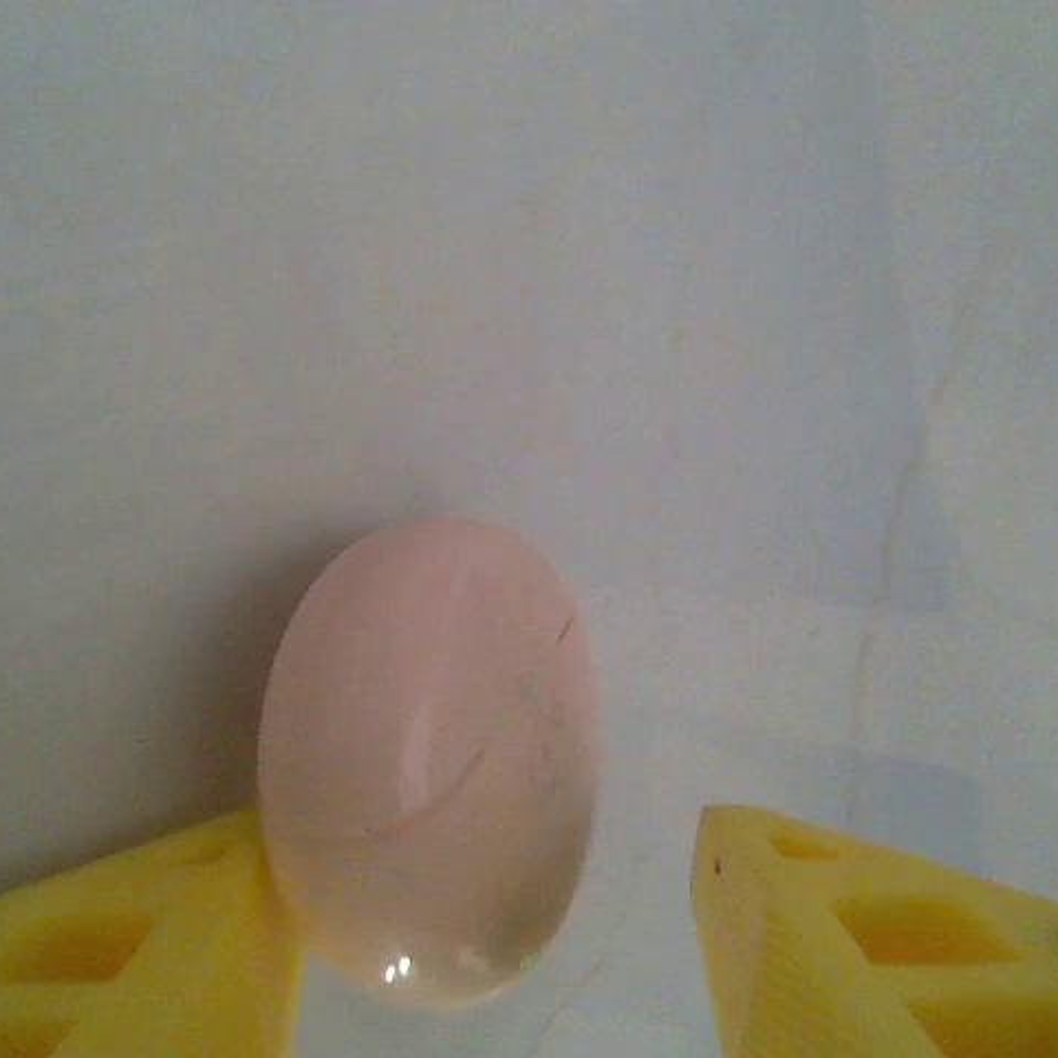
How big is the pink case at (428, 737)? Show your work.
Actual size ≈ 4.4 cm
Endpoints: (428, 521), (428, 997)
Size in pixels = 997 − 521 = 476 px
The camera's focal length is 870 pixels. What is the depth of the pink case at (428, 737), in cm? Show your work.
Depth = focal length × actual size ÷ size in pixels = 870 × 4.4 ÷ 476 = 8.0 cm
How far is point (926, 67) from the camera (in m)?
0.209
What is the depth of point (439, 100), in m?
0.107
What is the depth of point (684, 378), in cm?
14.4
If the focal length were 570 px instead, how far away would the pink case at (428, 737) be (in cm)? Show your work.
Depth = focal length × actual size ÷ size in pixels = 570 × 4.4 ÷ 476 = 5.3 cm
